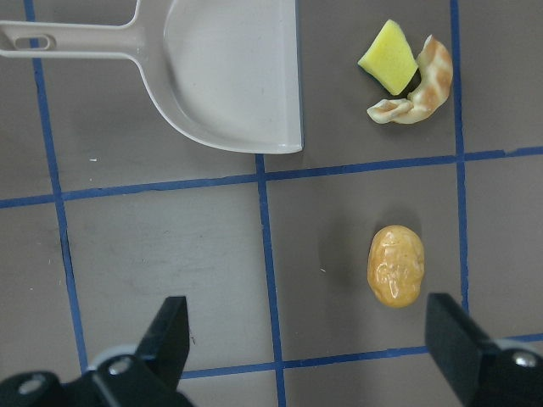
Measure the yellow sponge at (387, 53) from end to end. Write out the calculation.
Physical size ≈ 5.6 cm
Endpoints: (374, 41), (412, 75)
Apparent size = √((412 − 374)² + (75 − 41)²) = 51 px
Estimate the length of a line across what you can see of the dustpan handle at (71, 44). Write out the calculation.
Physical size ≈ 3.3 cm
Endpoints: (71, 57), (72, 24)
Apparent size = √((72 − 71)² + (57 − 24)²) = 33 px
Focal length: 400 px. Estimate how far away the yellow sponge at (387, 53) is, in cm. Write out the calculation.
Depth = focal length × physical size ÷ apparent size = 400 × 5.6 ÷ 51 = 43.9 cm
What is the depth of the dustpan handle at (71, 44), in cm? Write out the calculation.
Depth = focal length × physical size ÷ apparent size = 400 × 3.3 ÷ 33 = 40.0 cm
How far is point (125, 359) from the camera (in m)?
0.10
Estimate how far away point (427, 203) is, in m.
0.48
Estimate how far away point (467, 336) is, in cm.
11.2
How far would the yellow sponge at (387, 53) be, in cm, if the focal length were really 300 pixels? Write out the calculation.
Depth = focal length × physical size ÷ apparent size = 300 × 5.6 ÷ 51 = 32.9 cm
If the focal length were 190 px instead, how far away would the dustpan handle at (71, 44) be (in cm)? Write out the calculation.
Depth = focal length × physical size ÷ apparent size = 190 × 3.3 ÷ 33 = 19.0 cm
